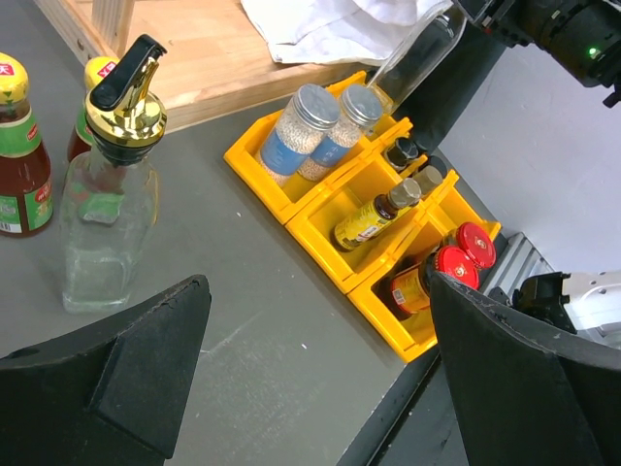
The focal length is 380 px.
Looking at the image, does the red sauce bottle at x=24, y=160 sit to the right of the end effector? No
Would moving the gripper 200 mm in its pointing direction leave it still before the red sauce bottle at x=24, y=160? No
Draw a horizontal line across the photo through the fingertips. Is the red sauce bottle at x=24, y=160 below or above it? Above
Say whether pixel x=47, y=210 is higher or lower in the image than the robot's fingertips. Higher
